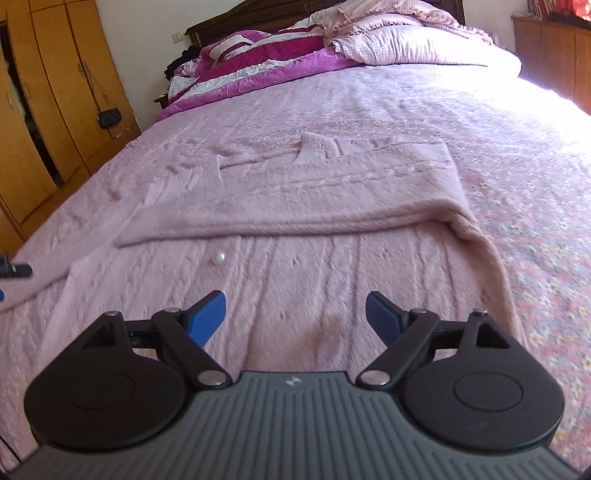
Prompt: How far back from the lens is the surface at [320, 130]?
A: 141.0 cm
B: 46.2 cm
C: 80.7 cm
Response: B

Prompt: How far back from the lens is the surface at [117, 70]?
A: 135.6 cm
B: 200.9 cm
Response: B

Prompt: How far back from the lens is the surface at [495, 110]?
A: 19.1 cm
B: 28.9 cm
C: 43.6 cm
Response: C

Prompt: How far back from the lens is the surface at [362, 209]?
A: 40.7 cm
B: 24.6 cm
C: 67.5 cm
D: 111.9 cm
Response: B

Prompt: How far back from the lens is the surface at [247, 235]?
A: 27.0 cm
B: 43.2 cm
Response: A

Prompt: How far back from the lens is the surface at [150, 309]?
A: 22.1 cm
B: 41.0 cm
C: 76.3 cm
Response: A

